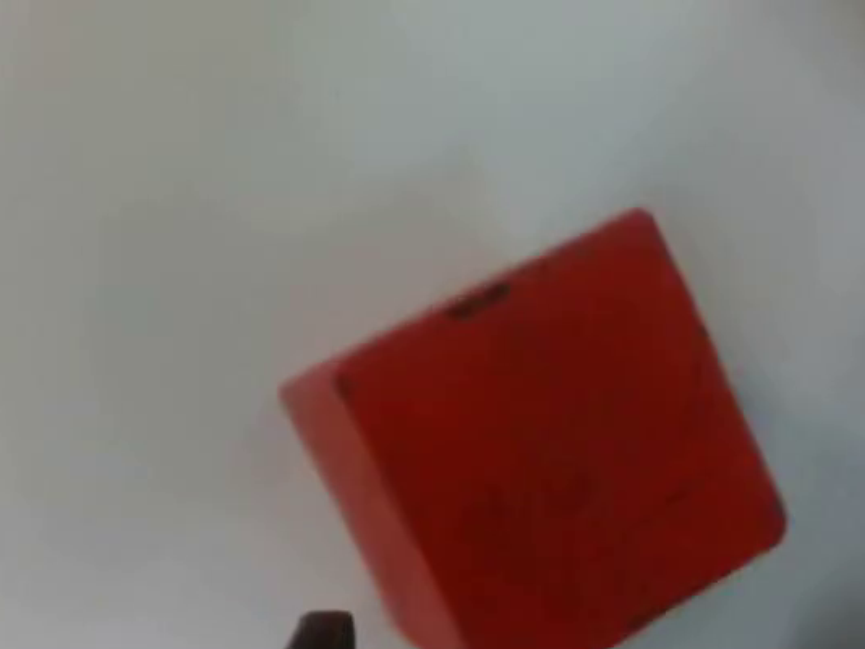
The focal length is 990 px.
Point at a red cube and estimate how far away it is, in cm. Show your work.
Pixel: (536, 457)
Opposite edges: (461, 297), (631, 632)
Size in pixels = sqrt((631 - 461)^2 + (632 - 297)^2) = 376 px
True size ≈ 5.0 cm
Depth = focal length * true size / size in pixels = 990 * 5.0 / 376 = 13.2 cm
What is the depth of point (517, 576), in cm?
12.9
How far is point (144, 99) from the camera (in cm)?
16.6
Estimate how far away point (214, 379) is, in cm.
16.7
